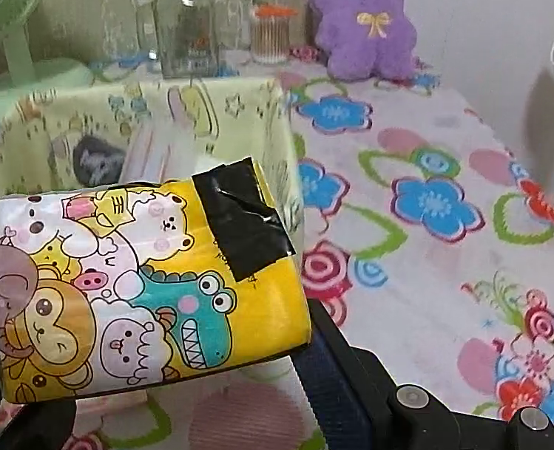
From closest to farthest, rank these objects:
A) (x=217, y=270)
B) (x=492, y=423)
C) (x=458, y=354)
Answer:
(x=492, y=423), (x=217, y=270), (x=458, y=354)

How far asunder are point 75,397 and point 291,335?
0.051 metres

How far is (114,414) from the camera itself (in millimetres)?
216

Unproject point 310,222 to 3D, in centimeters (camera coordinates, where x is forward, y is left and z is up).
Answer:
(34.3, -2.5, 0.2)

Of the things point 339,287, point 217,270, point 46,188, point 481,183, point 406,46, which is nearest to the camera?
point 217,270

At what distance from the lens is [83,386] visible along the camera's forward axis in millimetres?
89

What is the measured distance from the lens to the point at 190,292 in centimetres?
10.0

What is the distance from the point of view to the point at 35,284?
9.0 cm

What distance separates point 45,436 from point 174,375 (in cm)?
3.3

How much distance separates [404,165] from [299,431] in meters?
0.264

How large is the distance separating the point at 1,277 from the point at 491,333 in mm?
270

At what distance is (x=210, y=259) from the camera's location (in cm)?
10.4

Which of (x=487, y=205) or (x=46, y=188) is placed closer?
(x=46, y=188)

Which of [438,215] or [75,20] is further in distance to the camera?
[75,20]

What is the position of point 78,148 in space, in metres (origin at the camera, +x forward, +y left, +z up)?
(0.286, 0.134, 0.052)

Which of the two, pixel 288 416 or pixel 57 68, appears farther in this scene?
pixel 57 68

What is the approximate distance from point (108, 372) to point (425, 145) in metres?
0.403

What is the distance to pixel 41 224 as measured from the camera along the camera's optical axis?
0.315 feet

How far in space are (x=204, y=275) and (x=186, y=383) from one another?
155 millimetres

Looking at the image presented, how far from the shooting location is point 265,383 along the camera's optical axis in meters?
0.238

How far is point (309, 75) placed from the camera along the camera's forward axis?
1.860ft

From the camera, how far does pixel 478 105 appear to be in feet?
2.507

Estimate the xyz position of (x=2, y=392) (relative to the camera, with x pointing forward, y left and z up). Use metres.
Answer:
(0.085, 0.059, -0.040)
